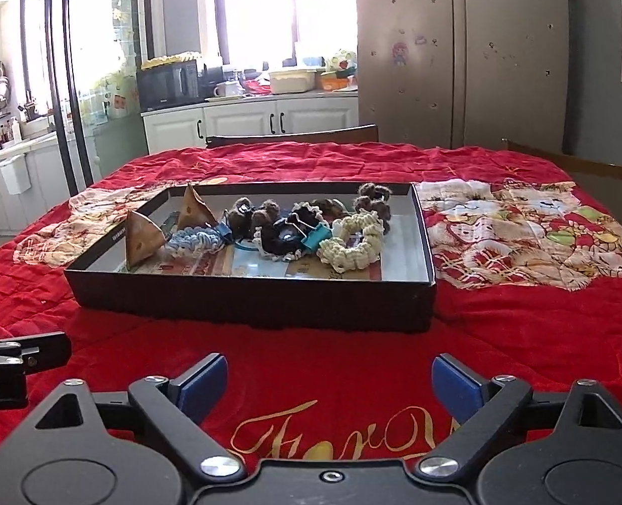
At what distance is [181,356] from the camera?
0.247 m

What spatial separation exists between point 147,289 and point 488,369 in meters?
0.258

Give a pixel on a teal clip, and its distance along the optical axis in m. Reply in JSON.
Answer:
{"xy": [313, 237], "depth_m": 0.345}

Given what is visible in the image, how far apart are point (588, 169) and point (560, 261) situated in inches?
23.49

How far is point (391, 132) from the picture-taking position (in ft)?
4.872

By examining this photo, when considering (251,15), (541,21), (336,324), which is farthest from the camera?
(251,15)

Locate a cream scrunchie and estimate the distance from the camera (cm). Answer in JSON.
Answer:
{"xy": [356, 248], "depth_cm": 32.2}

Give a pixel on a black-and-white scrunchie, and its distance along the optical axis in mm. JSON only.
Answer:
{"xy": [283, 240], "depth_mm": 350}

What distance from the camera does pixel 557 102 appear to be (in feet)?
4.046

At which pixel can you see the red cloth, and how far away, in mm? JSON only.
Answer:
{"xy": [584, 353], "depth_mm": 210}

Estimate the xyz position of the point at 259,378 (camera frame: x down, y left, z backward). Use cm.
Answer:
(7.9, 3.4, -22.6)

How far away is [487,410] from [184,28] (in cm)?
274.1

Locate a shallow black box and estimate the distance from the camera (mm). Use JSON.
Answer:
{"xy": [253, 303], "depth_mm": 265}

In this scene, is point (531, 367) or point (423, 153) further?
point (423, 153)

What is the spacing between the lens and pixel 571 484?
0.040m

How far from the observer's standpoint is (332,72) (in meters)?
1.906

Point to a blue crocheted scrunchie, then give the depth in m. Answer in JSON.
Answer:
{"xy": [194, 241], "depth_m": 0.345}

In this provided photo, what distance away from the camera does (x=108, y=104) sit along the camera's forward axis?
1.922 m

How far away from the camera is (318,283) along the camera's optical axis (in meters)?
0.247

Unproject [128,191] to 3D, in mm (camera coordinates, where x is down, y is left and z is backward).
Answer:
(-111, 330, -614)

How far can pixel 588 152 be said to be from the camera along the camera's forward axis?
1.164 m

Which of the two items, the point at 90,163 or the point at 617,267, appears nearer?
the point at 617,267

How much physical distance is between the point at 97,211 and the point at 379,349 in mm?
524
